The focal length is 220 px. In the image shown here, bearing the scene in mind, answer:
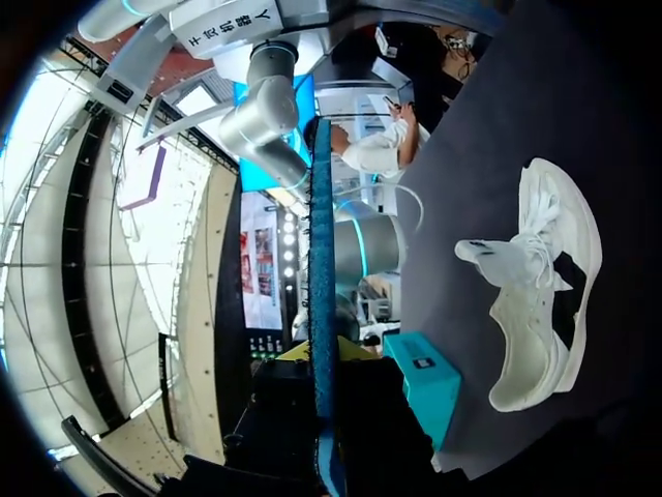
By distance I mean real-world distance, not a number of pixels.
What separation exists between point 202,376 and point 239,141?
20.489ft

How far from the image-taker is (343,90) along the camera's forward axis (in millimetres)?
1468

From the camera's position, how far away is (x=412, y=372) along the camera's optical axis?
467 millimetres

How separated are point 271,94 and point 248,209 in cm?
629.2

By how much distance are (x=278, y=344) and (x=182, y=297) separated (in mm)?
3071

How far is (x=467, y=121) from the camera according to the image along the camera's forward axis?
33.0cm

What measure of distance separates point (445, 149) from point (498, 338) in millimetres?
455

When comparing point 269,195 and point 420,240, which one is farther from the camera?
point 269,195

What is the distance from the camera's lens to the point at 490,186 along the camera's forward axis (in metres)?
0.307

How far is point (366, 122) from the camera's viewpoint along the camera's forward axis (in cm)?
230.1

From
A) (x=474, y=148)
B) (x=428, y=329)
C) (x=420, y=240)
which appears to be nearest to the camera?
(x=474, y=148)

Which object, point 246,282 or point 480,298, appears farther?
point 246,282

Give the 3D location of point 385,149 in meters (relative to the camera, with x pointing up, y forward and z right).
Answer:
(0.579, 1.096, 0.316)

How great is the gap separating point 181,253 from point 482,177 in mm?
6009

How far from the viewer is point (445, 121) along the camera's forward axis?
0.421 metres

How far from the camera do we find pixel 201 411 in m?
4.103

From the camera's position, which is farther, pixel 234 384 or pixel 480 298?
pixel 234 384

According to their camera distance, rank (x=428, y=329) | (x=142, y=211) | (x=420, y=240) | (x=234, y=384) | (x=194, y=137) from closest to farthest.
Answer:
(x=428, y=329) < (x=420, y=240) < (x=142, y=211) < (x=194, y=137) < (x=234, y=384)

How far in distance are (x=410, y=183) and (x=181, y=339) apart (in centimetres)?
615.4

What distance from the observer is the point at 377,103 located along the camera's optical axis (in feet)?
6.523

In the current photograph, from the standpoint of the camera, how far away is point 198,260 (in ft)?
16.535

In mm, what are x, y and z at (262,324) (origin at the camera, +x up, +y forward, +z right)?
(-2081, 5984, -1949)

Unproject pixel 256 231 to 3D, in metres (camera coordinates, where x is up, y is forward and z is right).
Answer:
(0.643, 6.104, -2.112)
